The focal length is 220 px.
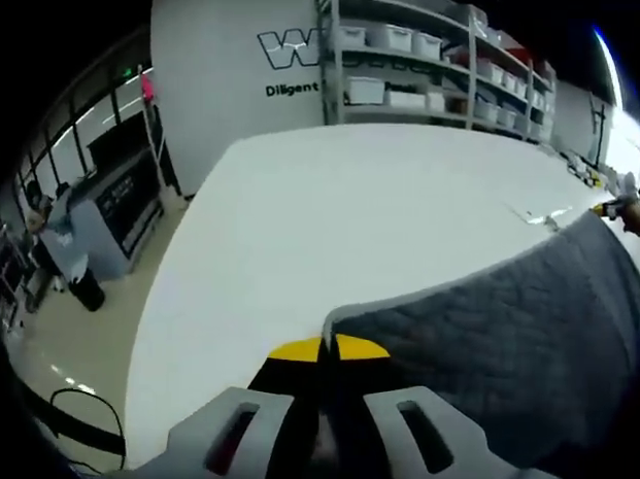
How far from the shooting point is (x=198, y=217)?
0.25 m

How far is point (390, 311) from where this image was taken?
12.6cm

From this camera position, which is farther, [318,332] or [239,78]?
[239,78]

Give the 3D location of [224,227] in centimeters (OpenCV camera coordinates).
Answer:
(-10.7, -1.4, 22.9)

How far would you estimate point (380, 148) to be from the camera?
1.347 feet

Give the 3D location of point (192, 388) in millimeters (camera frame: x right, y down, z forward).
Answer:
(-80, 93, 95)

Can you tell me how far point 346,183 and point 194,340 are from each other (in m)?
0.25

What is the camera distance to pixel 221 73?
152.7 cm

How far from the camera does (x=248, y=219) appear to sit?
0.770ft

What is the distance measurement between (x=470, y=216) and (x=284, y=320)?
225 millimetres

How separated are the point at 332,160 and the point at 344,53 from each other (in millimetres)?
2269

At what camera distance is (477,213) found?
0.703 ft

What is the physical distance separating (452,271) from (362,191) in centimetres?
15.3

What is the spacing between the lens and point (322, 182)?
29.2 cm

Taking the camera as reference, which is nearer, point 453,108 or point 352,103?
point 352,103

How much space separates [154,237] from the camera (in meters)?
1.54

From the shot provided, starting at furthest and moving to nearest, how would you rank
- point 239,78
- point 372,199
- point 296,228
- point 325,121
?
point 325,121, point 239,78, point 372,199, point 296,228
